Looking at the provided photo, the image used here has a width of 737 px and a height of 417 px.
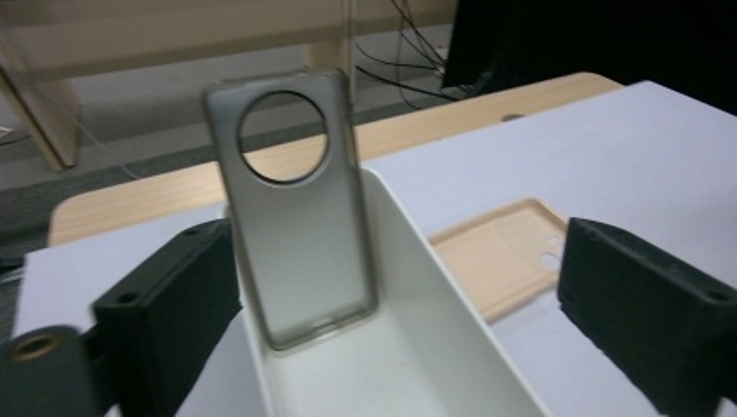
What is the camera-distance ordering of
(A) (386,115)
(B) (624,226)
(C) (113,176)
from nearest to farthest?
(B) (624,226) → (C) (113,176) → (A) (386,115)

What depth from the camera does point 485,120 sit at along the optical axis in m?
0.52

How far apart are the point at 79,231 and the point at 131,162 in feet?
4.46

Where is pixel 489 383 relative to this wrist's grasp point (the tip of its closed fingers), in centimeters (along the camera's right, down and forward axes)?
(4.3, 6.9, 5.1)

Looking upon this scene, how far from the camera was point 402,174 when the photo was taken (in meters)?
0.39

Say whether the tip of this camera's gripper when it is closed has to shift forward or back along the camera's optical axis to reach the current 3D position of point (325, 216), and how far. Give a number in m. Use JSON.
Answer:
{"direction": "forward", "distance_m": 0.119}

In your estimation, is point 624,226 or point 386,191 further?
point 624,226

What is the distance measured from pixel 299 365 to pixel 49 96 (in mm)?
1769

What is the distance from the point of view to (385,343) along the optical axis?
0.25 metres

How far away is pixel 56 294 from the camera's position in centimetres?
27.2

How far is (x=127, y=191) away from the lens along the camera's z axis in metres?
0.39

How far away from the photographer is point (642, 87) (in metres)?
0.56

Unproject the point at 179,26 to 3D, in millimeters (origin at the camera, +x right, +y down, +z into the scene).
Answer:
(-679, -658, 1351)

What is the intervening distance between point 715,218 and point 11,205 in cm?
183.3

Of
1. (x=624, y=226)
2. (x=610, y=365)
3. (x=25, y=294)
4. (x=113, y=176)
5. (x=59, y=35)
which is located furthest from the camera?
(x=113, y=176)

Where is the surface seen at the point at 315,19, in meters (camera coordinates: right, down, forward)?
(-0.216, -0.776, 1.542)

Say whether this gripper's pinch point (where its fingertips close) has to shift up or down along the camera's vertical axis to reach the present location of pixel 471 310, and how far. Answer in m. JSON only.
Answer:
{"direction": "down", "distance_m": 0.037}

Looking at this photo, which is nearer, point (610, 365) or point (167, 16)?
point (610, 365)

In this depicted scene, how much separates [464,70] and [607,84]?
1.01 metres

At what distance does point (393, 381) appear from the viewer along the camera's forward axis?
0.23m

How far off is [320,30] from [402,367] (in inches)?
63.12

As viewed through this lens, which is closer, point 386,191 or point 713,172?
point 386,191

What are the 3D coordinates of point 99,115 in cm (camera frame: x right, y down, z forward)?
(-125.9, -43.9, 175.7)

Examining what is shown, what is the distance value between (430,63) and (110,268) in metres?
2.20

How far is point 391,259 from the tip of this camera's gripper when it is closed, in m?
0.13

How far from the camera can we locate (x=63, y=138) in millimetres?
1467

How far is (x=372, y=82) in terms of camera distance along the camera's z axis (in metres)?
2.02
